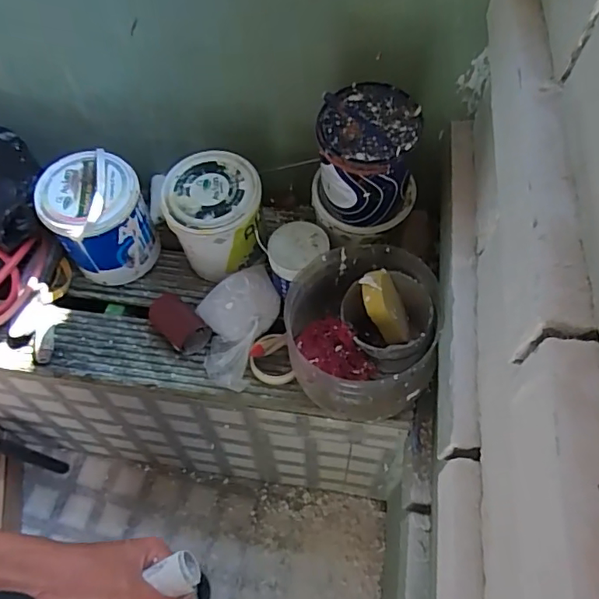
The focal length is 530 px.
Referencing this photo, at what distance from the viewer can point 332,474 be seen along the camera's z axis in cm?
122.5

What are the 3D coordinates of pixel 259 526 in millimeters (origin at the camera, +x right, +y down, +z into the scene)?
(-99, 559, 1307)

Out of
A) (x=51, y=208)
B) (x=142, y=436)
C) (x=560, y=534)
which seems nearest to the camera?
(x=560, y=534)

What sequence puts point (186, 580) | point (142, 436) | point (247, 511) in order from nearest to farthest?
point (186, 580), point (142, 436), point (247, 511)

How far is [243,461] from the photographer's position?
1236 millimetres

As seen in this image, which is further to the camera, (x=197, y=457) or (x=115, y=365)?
(x=197, y=457)

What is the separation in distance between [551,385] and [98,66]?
3.224 feet

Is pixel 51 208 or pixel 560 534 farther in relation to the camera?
pixel 51 208

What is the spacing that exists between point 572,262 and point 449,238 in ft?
1.298

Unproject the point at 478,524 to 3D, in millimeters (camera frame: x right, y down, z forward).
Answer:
(195, 245, 578)

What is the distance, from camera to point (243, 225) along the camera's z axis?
90.0cm

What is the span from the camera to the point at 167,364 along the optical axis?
97.0 cm

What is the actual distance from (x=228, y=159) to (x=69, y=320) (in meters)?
0.434

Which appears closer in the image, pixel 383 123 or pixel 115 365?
pixel 383 123

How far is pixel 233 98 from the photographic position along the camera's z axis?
104.2 centimetres

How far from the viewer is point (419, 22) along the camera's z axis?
777mm

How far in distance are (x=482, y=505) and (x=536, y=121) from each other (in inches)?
15.91

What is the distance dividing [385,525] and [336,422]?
0.503 m

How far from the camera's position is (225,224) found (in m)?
0.903

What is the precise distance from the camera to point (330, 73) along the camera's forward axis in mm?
918

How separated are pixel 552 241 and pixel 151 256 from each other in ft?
2.675

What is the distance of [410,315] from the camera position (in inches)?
34.99

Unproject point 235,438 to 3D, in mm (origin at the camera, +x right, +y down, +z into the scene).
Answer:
(-133, 288, 1101)
